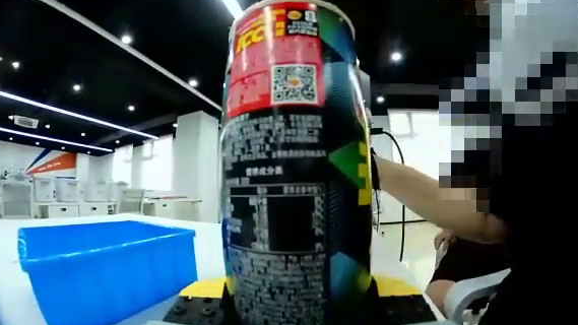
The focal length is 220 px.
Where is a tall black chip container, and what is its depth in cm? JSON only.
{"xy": [290, 204], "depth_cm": 6.6}
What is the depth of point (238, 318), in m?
0.074
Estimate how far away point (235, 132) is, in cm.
7.3
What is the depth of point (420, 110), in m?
4.024
